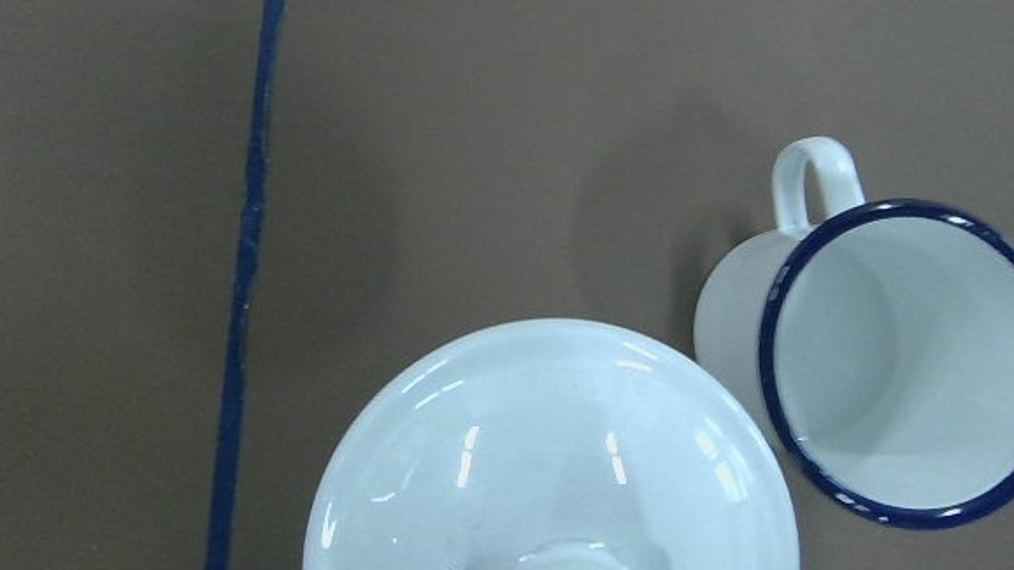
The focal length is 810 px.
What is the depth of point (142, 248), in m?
0.355
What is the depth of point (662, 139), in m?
0.375
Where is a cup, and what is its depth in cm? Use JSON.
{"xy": [886, 339], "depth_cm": 33.4}
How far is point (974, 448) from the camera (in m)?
0.281
